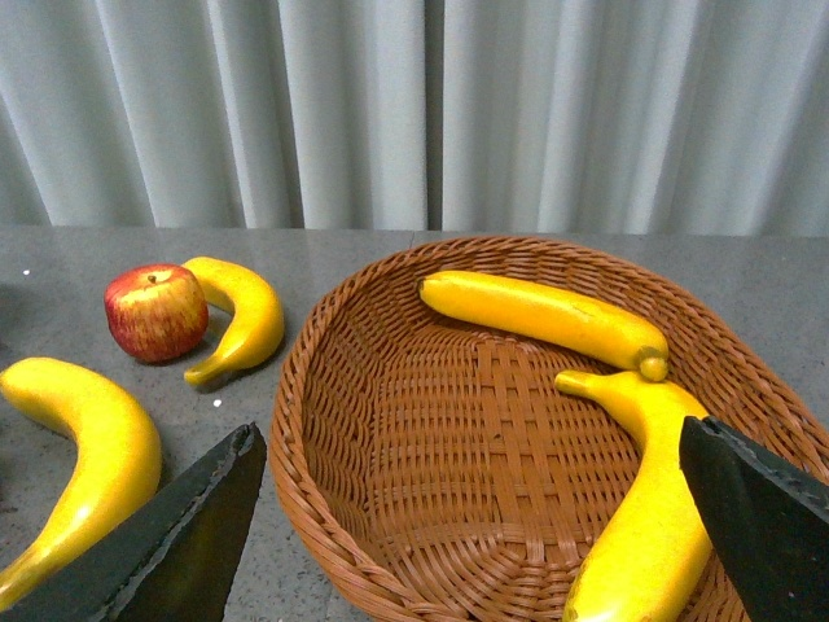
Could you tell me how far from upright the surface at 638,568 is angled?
around 85°
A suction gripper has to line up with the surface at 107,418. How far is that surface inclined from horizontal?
around 1°
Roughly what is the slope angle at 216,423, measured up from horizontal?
around 0°
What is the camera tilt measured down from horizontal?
around 30°
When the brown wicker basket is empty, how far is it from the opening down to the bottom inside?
around 5.8 cm
